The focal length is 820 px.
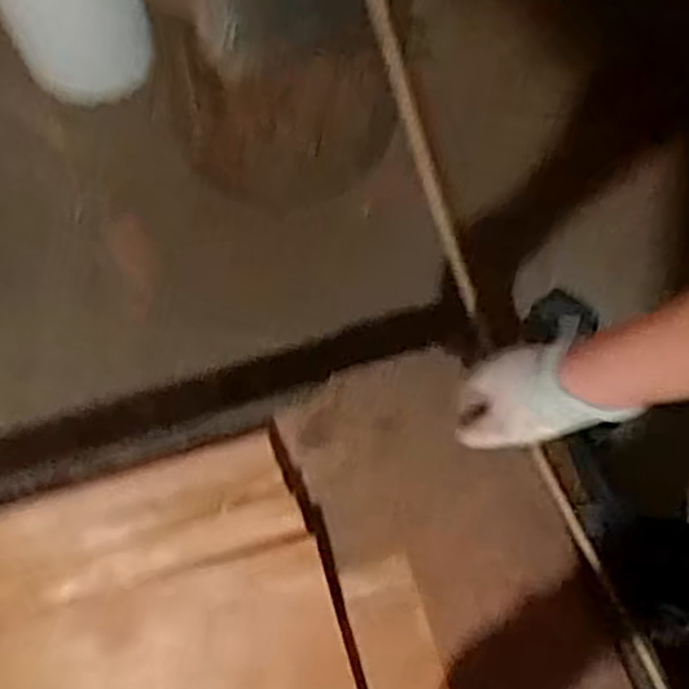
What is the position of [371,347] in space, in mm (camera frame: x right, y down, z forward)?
(32, 9, 1050)

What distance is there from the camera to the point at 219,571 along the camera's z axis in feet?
2.43

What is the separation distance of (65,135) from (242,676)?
0.82 metres

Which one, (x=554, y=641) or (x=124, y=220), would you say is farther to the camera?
(x=124, y=220)

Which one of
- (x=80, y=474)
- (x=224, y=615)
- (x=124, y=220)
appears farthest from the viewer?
(x=124, y=220)

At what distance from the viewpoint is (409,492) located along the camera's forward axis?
823mm

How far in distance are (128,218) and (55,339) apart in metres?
0.20

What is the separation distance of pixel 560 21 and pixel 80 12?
0.62 meters

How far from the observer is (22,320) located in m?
1.15

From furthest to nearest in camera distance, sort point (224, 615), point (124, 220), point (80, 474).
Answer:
point (124, 220)
point (80, 474)
point (224, 615)

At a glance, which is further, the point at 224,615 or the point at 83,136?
the point at 83,136

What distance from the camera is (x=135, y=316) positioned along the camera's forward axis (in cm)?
117.5

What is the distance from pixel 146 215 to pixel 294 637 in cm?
65.4

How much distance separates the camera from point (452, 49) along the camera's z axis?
1.24 m

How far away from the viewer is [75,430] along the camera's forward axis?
3.223 feet

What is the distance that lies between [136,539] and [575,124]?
0.89 metres

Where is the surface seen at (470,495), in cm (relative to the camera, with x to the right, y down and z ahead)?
(12.6, 15.4, 82.1)

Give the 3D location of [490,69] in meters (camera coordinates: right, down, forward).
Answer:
(0.199, -0.373, 1.260)

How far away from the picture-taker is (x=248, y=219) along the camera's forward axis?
1.14 meters

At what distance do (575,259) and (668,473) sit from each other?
375 mm

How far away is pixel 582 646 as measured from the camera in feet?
2.55

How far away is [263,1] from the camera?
80.9 cm
